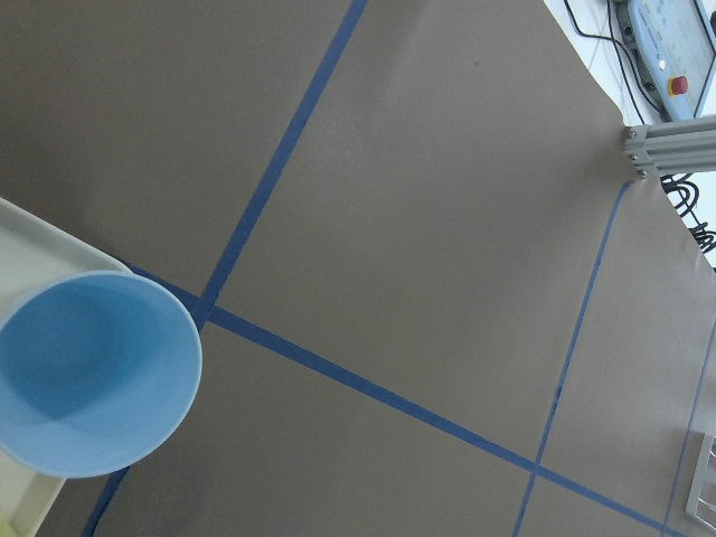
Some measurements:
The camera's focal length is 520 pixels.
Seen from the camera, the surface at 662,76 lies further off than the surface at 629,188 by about 210 millimeters.
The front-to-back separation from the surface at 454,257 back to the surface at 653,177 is 191 millimeters.
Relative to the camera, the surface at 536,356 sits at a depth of 521 millimeters.
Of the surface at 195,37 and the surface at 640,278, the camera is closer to the surface at 195,37.
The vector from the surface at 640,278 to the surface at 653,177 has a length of 126 millimeters.
